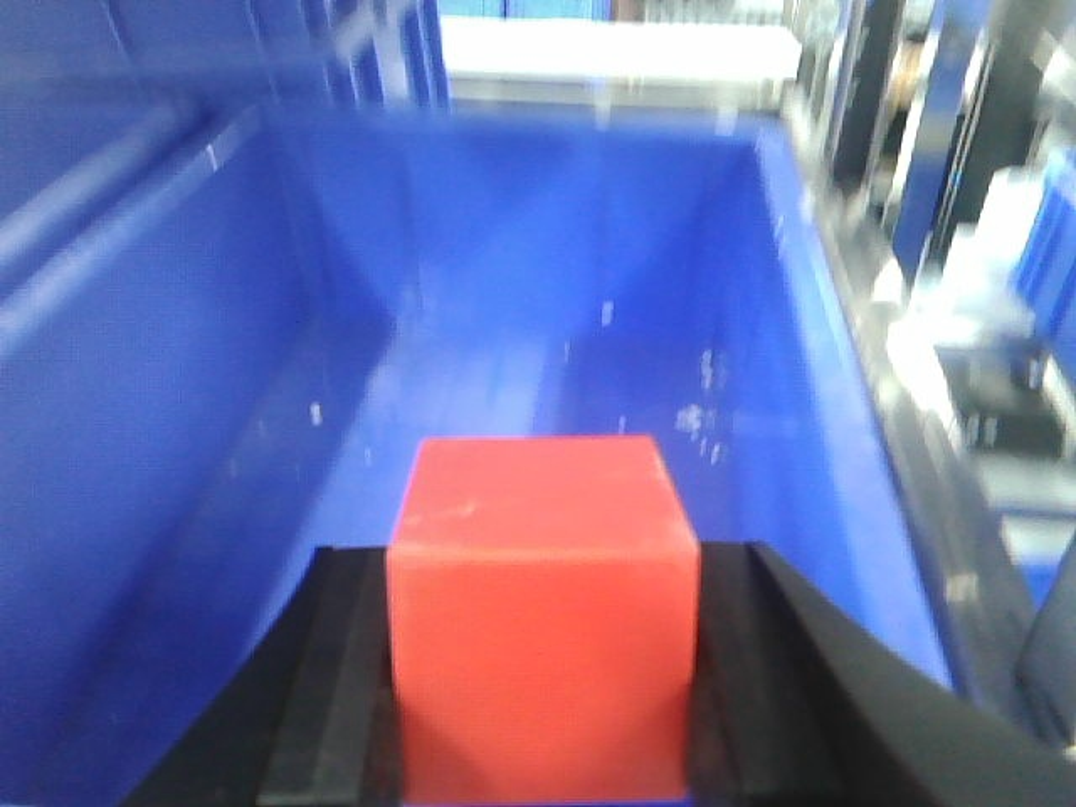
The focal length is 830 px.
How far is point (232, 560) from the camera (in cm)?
46.3
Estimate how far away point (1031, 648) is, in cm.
37.7
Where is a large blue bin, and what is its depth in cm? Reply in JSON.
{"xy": [333, 290], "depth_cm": 63.3}
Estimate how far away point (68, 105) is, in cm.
57.7
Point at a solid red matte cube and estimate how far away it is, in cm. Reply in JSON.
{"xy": [543, 562], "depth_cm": 9.0}
